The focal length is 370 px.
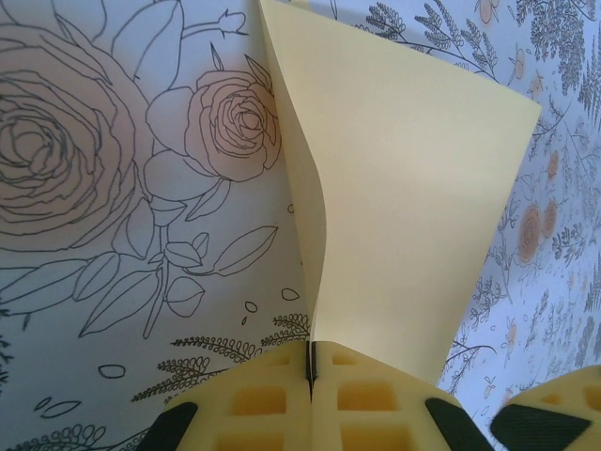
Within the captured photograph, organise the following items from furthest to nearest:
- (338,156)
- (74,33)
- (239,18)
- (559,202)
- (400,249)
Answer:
(559,202)
(400,249)
(338,156)
(239,18)
(74,33)

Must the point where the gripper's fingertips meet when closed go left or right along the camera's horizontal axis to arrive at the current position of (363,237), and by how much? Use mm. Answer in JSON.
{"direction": "right", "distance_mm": 17}

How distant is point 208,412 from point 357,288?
6.8cm

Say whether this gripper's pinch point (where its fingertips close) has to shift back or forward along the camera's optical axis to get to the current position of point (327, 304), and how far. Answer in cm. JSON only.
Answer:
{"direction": "forward", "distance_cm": 1.9}

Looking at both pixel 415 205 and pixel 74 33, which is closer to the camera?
pixel 74 33

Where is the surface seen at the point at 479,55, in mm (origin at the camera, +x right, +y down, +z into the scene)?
(78, -76, 162)

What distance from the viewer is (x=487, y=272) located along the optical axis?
0.199m

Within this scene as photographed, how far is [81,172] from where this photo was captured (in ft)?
0.222

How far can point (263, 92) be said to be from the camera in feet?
0.299

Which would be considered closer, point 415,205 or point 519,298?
point 415,205

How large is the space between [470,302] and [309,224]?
12.4 cm

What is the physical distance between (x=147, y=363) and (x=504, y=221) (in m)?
0.196

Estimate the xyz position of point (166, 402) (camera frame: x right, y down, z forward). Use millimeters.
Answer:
(-32, 41, 84)

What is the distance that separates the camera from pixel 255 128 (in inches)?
3.59

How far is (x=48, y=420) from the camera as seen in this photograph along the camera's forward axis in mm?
69

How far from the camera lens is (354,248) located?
11.6 cm

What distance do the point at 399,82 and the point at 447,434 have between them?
0.336 ft

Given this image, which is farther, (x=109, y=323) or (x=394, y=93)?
(x=394, y=93)

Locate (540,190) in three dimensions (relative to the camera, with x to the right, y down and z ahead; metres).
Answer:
(0.157, -0.024, 0.240)

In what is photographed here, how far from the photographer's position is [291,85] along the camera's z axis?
0.096 m

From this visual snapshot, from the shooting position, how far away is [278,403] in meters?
0.070

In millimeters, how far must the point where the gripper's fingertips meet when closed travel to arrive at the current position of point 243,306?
22

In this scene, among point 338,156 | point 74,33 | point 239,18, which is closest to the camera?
point 74,33

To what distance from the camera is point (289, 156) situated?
0.099 m

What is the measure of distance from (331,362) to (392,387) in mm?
15

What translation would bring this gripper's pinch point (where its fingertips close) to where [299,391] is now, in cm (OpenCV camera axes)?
(-0.3, -0.4, -2.7)

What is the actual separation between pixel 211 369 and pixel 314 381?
33 millimetres
